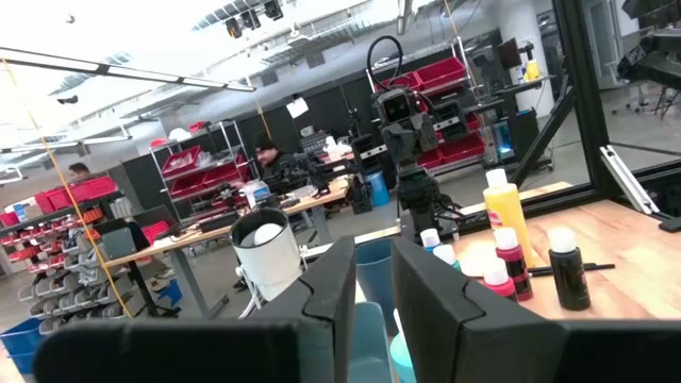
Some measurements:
Query: How far away from the fingertips is the white cap at pixel x=504, y=233?
Result: 40.6cm.
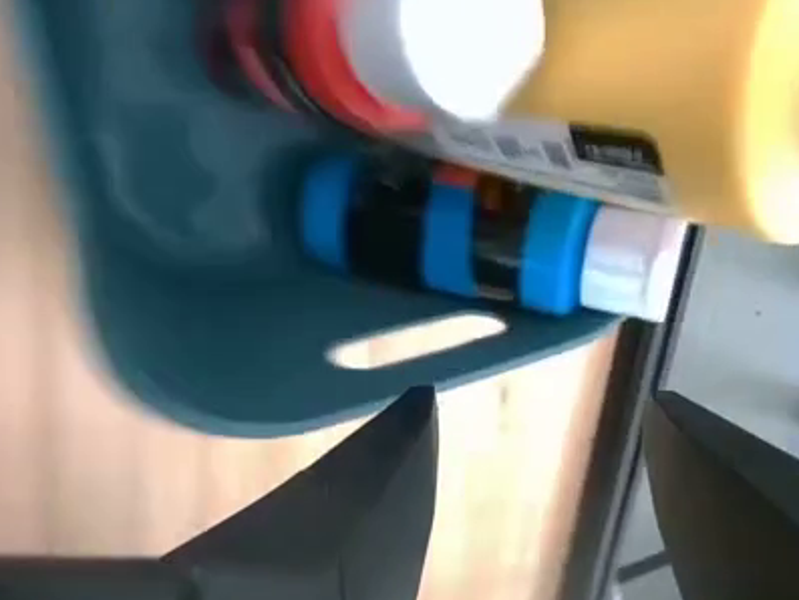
Query: How far away from the fingertips is the white-capped blue bottle?
Result: 8.3cm.
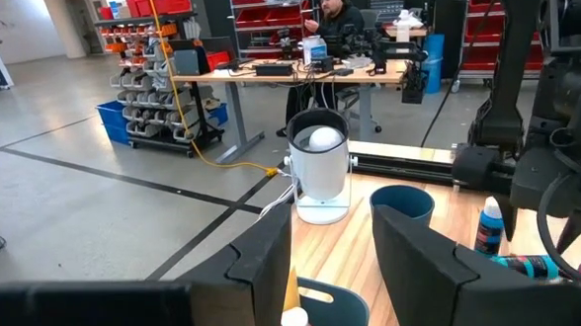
Query: How far away from the fingertips is the tray at pixel x=338, y=317?
Result: 31.4cm.
